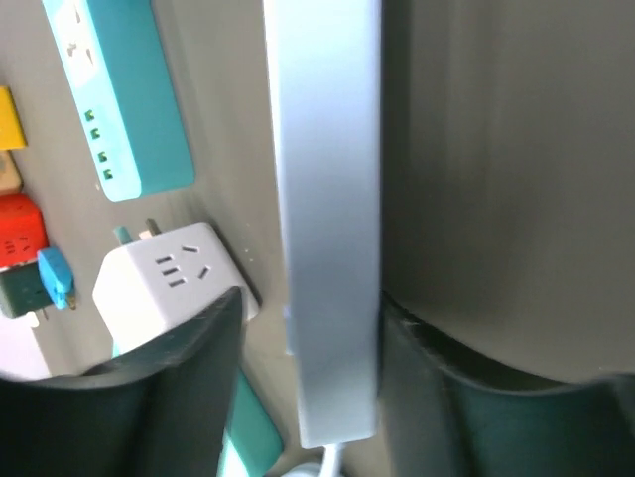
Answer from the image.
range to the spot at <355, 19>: 90 millimeters
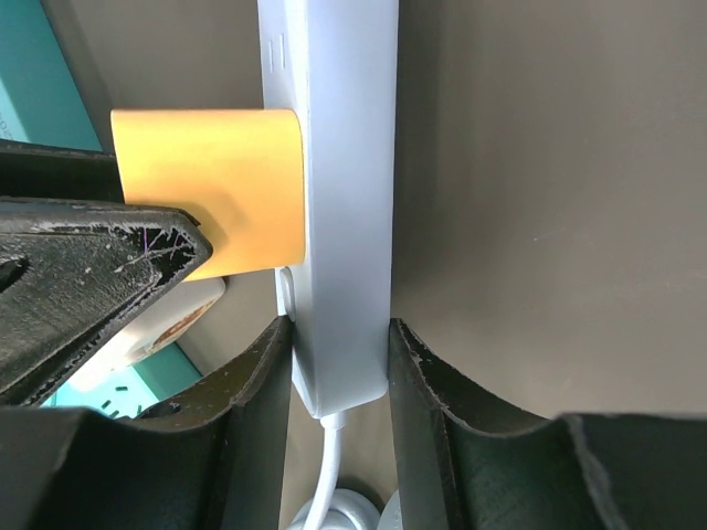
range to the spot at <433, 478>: 73 millimeters
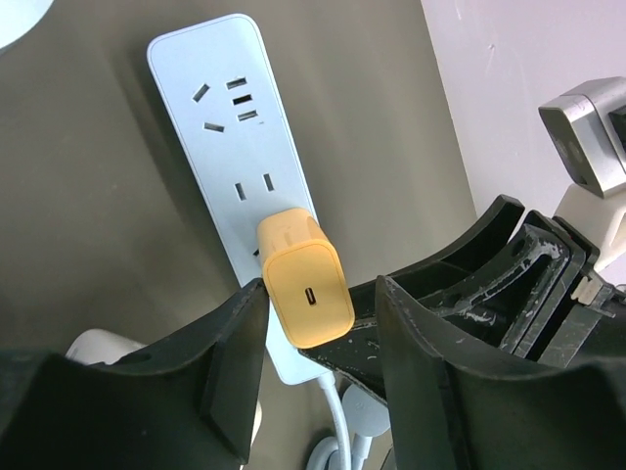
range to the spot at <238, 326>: 97 millimeters
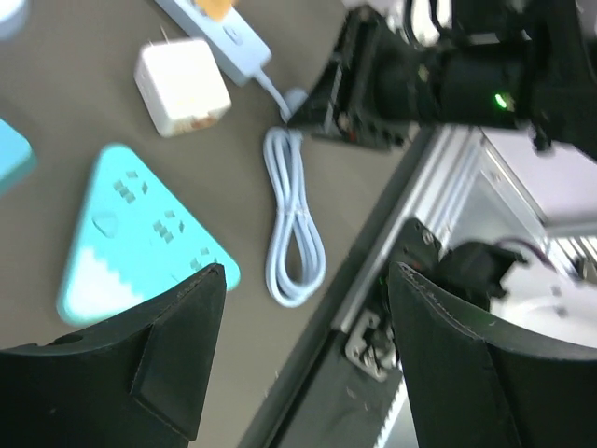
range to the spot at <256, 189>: 373 millimeters
